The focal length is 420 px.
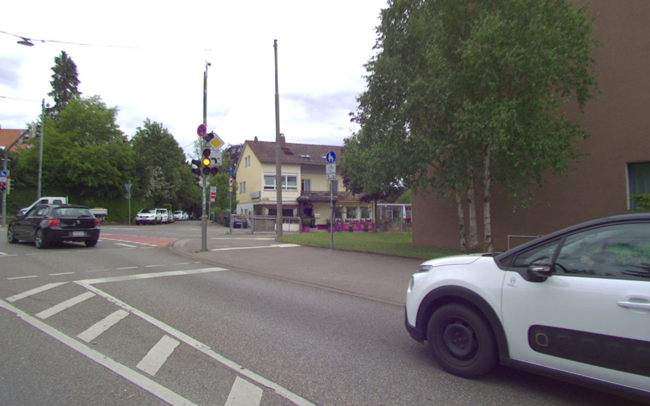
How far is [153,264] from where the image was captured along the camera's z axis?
10.6m

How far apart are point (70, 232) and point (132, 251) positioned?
2.06 metres

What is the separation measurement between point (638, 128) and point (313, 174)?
1462 inches

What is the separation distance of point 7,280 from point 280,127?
1572cm

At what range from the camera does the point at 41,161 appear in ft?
109

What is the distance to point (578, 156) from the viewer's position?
11.7 meters

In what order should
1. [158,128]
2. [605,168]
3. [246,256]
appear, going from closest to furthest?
[246,256], [605,168], [158,128]

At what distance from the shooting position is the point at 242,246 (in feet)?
51.0

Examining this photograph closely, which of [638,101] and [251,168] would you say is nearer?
[638,101]

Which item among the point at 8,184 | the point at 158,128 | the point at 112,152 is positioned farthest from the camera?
the point at 158,128

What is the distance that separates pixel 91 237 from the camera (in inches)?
496

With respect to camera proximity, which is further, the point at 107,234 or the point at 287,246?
the point at 287,246

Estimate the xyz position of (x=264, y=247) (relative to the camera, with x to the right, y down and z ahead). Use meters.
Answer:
(-2.21, 1.56, 15.16)

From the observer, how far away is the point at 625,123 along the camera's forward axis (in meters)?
13.2

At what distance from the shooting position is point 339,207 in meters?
49.8

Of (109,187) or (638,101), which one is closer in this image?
(638,101)

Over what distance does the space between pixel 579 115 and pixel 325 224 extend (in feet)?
119

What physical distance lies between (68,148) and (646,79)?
1520 inches

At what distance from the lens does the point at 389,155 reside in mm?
11518

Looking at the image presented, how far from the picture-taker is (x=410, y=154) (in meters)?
13.1

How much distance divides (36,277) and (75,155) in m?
29.9

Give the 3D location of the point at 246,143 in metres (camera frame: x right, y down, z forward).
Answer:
(-9.38, -6.93, 49.36)

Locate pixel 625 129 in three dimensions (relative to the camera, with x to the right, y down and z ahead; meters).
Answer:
(9.06, -2.18, 13.22)
